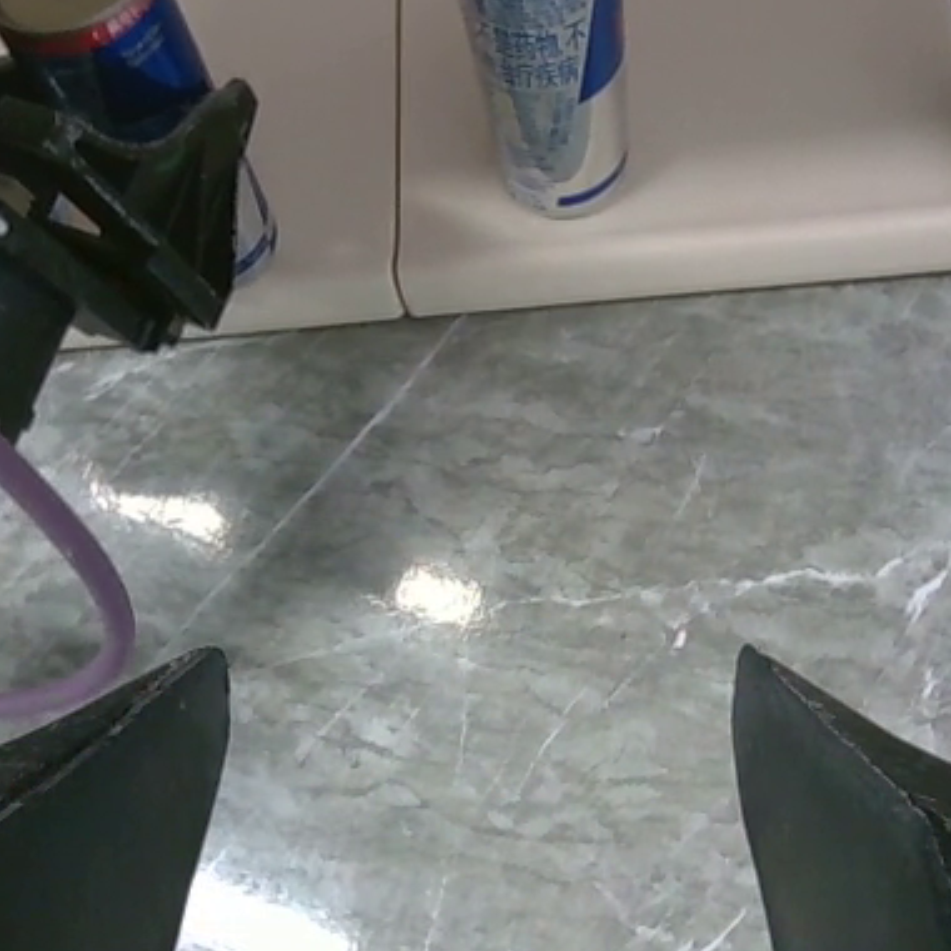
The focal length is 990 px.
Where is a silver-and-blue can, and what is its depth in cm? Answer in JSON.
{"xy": [544, 13], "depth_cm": 29.3}
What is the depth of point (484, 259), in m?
0.397
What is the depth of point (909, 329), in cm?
39.0
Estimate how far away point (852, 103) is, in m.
0.387
